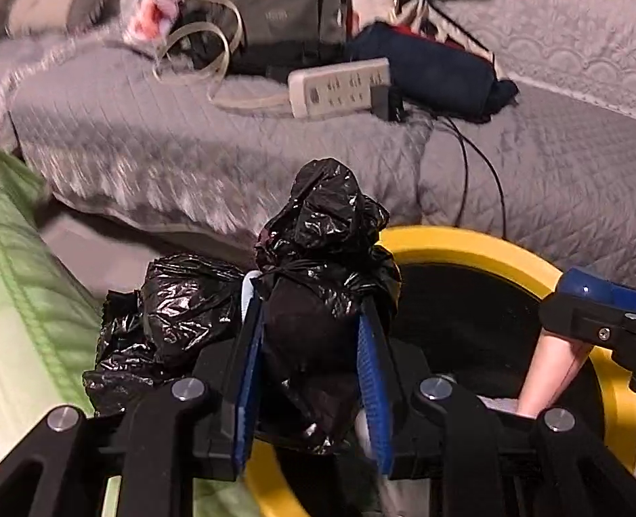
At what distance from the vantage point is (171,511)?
1.98 inches

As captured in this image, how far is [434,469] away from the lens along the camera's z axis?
0.07 m

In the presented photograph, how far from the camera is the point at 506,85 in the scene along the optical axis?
756 mm

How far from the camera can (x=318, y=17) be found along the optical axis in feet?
2.52

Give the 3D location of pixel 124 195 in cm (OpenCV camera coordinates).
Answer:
(-40.5, -12.3, 79.8)

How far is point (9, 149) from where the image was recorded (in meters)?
0.82

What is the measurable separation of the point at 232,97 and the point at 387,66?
283 millimetres

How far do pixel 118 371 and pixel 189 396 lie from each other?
0.07 meters

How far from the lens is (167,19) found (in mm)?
912

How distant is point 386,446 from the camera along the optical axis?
0.238 ft

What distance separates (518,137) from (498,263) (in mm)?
457

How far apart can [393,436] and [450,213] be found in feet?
1.91

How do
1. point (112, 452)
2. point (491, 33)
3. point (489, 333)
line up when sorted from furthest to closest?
point (491, 33), point (489, 333), point (112, 452)

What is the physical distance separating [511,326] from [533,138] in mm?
499

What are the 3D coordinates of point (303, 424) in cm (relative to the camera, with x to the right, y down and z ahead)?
(-0.4, 4.8, 11.3)

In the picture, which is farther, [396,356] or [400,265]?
[400,265]

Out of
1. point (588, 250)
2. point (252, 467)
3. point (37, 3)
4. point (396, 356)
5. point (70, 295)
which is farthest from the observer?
point (37, 3)

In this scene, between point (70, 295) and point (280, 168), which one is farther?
point (280, 168)

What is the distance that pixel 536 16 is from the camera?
2.781 ft

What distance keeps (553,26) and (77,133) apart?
1.20m

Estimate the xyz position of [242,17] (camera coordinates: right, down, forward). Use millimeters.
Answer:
(-164, -517, 785)

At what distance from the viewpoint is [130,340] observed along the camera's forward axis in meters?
0.14

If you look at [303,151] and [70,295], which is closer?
[70,295]
